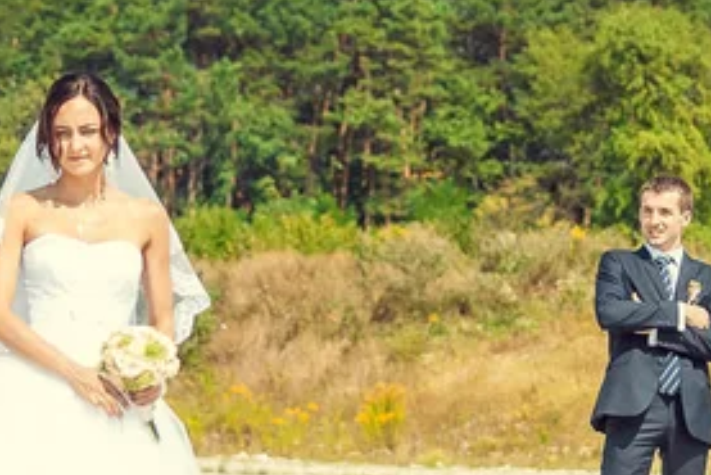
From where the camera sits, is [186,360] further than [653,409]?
Yes

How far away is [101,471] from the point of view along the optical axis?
8621 mm

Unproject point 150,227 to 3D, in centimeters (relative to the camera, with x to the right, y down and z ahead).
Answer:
(-87, -4, 913)

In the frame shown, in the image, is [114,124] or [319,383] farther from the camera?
[319,383]

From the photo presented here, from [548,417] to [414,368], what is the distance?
6742mm

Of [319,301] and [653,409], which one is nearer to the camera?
[653,409]

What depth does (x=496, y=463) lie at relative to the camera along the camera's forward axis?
3496cm

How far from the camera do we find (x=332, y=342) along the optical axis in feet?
155

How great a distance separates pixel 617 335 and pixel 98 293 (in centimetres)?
341

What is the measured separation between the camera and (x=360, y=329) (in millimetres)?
48741

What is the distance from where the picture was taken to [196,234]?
190 ft

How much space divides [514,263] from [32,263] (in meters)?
42.4

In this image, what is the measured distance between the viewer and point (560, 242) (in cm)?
5203

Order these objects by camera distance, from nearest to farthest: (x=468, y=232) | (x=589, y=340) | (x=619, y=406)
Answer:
(x=619, y=406), (x=589, y=340), (x=468, y=232)

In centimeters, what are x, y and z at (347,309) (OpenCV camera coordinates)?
(-18, 165, 4963)

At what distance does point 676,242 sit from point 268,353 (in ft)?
116

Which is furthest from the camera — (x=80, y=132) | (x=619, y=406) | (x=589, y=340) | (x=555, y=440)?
(x=589, y=340)

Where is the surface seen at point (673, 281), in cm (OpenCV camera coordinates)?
(167, 23, 1134)

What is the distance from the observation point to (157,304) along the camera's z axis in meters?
9.10

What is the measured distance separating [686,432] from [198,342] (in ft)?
120

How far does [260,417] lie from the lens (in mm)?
39022

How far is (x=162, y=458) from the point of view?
347 inches

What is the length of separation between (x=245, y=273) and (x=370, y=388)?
9.92 metres
